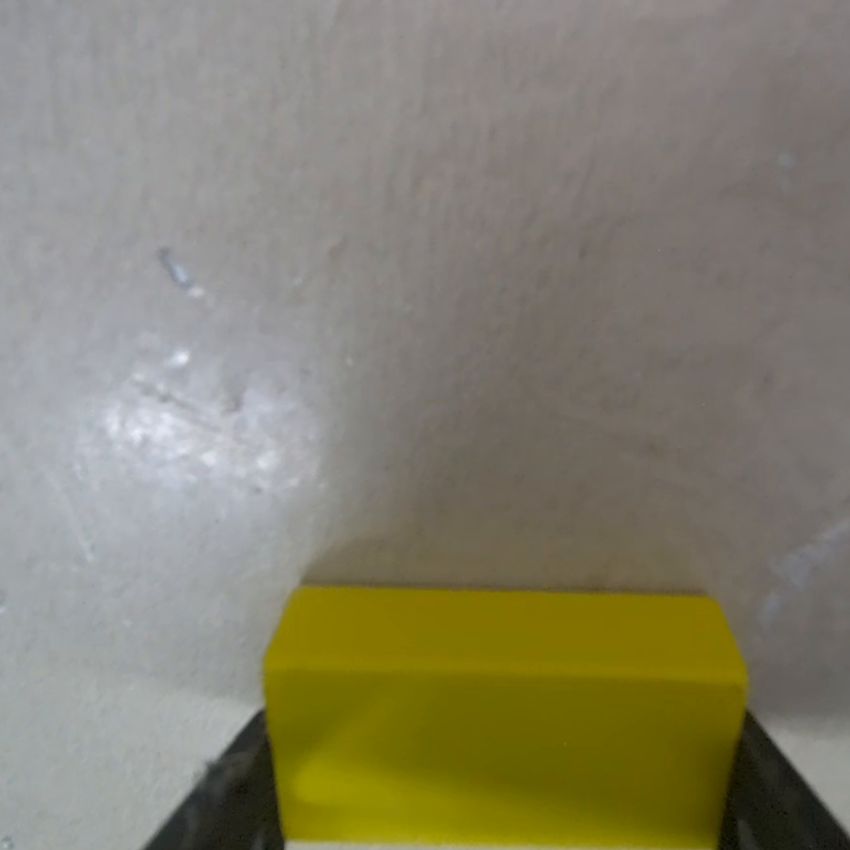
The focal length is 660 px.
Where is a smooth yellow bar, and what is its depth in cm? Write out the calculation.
Pixel: (474, 716)
Endpoints: (267, 711), (741, 724)
Span in pixels = sqrt((741 - 267)^2 + (724 - 711)^2) = 474 px
Physical span: about 6.0 cm
Depth = focal length * physical span / span in pixels = 660 * 6.0 / 474 = 8.4 cm
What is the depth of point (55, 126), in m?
0.073
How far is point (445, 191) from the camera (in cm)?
7.6
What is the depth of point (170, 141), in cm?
7.4
